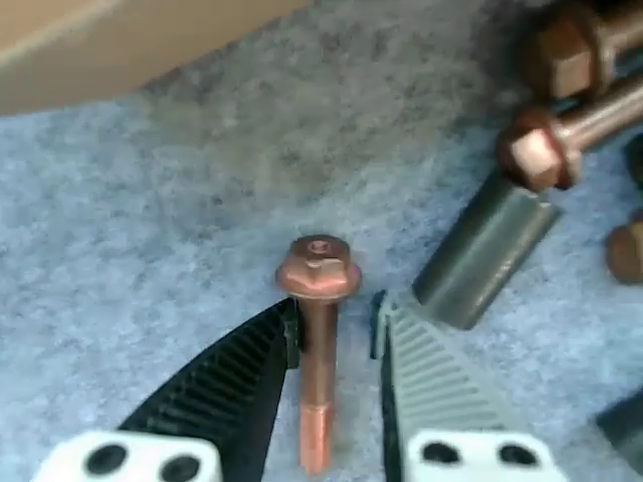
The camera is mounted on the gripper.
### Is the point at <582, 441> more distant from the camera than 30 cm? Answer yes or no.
No.

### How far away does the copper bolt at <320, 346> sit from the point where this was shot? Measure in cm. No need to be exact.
11 cm.

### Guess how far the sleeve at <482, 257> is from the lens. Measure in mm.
92 mm.

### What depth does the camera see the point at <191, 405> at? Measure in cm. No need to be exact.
9 cm.

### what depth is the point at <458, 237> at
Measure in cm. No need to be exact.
10 cm.

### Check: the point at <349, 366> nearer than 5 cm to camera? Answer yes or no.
No.

